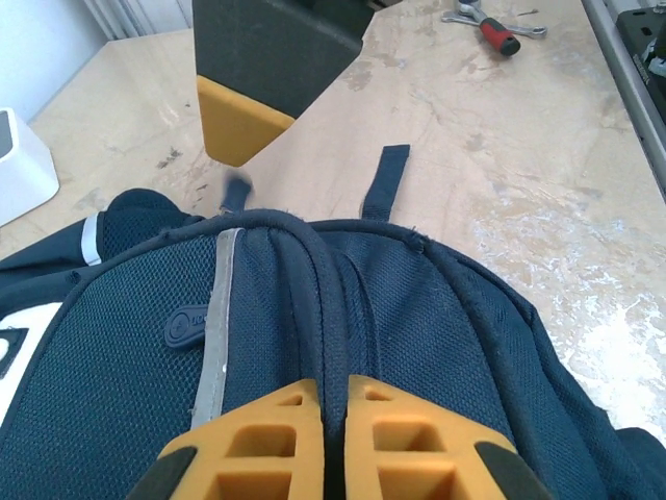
Is the spot at x=234, y=385 in front of the spot at x=441, y=17, as seen from the camera? Yes or no?

Yes

quick q: the spot at x=313, y=157 under 31 inches from the cam? Yes or no?

Yes

What's the depth of the spot at x=437, y=156 in this frame? (in inches)

13.8 inches

